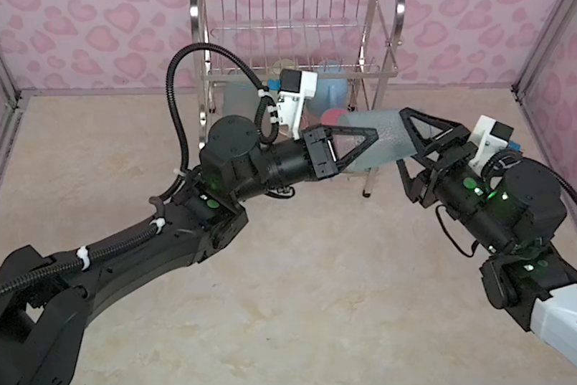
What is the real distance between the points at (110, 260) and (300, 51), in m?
0.746
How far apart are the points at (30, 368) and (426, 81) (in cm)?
105.9
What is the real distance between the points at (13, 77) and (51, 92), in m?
0.090
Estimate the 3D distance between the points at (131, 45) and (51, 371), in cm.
81.5
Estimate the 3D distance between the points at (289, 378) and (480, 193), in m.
0.418
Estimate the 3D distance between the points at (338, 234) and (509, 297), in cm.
42.8
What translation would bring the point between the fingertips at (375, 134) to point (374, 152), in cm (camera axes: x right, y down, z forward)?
-0.2, 2.3, -0.2
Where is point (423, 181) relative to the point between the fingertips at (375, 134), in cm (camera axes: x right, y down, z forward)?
6.1, 6.0, 0.0
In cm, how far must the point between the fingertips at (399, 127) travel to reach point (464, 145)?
10.1
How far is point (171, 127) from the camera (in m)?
0.685
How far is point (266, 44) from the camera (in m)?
1.146
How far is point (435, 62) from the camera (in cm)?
122.0
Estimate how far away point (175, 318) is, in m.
0.900
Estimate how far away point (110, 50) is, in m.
1.179
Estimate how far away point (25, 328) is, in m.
0.489
